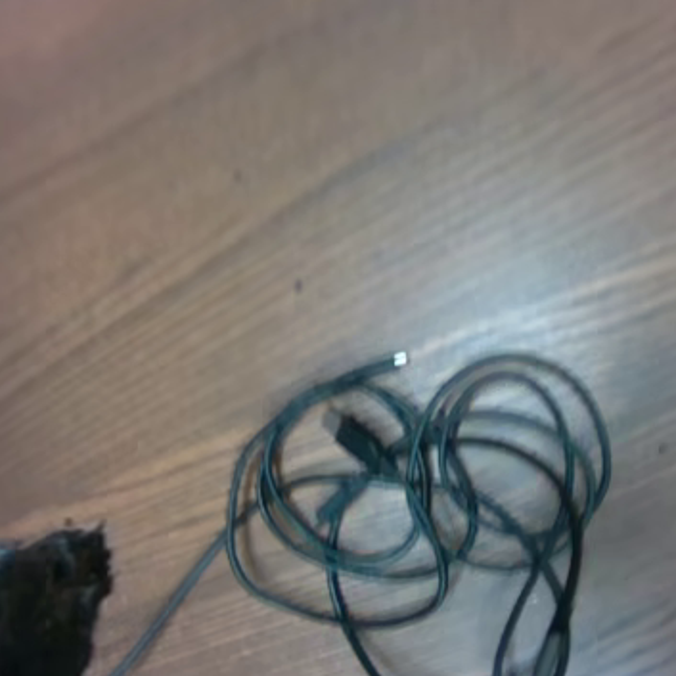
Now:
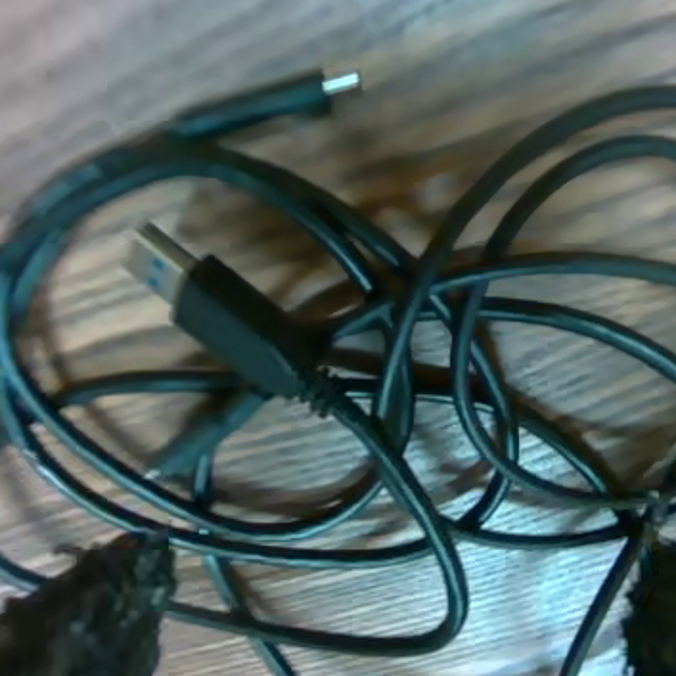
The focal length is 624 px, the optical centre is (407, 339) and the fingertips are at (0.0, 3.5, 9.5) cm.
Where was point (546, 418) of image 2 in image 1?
[491, 504]
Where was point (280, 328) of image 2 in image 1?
[372, 440]
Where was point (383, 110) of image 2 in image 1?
[416, 371]
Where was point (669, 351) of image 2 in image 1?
[540, 462]
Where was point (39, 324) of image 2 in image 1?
[278, 458]
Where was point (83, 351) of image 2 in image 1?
[291, 472]
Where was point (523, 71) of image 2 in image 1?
[465, 356]
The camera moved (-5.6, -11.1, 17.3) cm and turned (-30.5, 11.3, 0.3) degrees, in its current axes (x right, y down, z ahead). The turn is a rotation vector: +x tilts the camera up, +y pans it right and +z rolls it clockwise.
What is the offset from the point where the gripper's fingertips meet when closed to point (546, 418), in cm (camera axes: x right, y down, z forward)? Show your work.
Same point in image 1: (491, 504)
Lens distortion: small
Corrected for the turn = (491, 504) rotated by (30.5, -11.3, -0.3) degrees = (364, 163)
Parallax in y = 163 - 418 = -255 px
Pixels from centre = 163 - 339 = -176 px
Depth = (focal length * move down - pixels from centre * move ahead) / parallax = (624 * (-11.1) - (-176) * 17.3) / (-255) = (-6926.4 - (-3044.8)) / (-255) = -3881.6 / (-255) = 15.2 cm
Right of the camera = (x - centre x) * depth / focal length = (546 - 407) * 15.2 / 624 = 3.4 cm
Down from the camera = (y - centre y) * depth / focal length = (418 - 339) * 15.2 / 624 = 1.9 cm
Offset = (right, down, depth) - fingertips = (3.4, 1.9, 15.2) - (0.0, 3.5, 9.5) = (3.4, -1.6, 5.7) cm
Would the fingertips close on that exact spot? no
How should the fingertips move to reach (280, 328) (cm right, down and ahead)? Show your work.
Same point in image 1: (372, 440)
Lens distortion: small
Corrected for the turn = (372, 440) rotated by (30.5, -11.3, -0.3) degrees = (236, 93)
Parallax in y = 93 - 328 = -235 px
Pixels from centre = 93 - 339 = -246 px
Depth = (focal length * move down - pixels from centre * move ahead) / parallax = (624 * (-11.1) - (-246) * 17.3) / (-235) = (-6926.4 - (-4255.8)) / (-235) = -2670.6 / (-235) = 11.4 cm
Right of the camera = (x - centre x) * depth / focal length = (280 - 407) * 11.4 / 624 = -2.3 cm
Down from the camera = (y - centre y) * depth / focal length = (328 - 339) * 11.4 / 624 = -0.2 cm
Offset = (right, down, depth) - fingertips = (-2.3, -0.2, 11.4) - (0.0, 3.5, 9.5) = (-2.3, -3.7, 1.9) cm
Would the fingertips close on that exact spot? no
